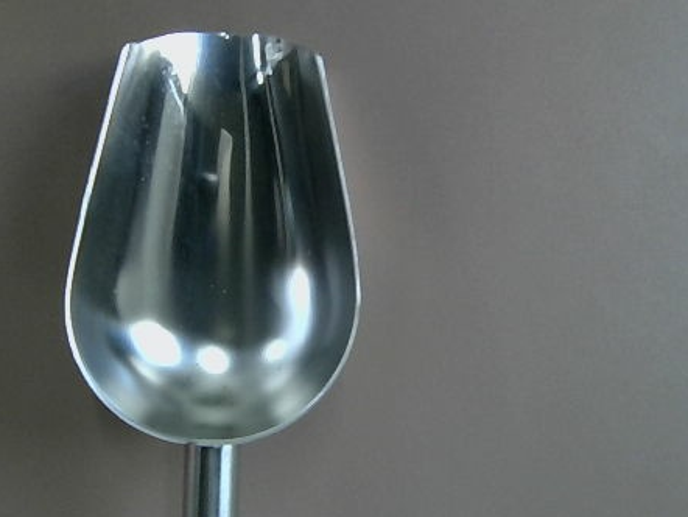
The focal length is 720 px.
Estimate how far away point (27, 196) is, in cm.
27.5
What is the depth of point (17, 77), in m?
0.27
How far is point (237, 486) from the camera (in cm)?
28.7
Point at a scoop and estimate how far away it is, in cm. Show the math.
Pixel: (212, 293)
Edges: (72, 346), (349, 346)
Apparent span = 349 - 72 = 277 px
True span ≈ 9.3 cm
Depth = focal length * true span / apparent span = 720 * 9.3 / 277 = 24.2 cm
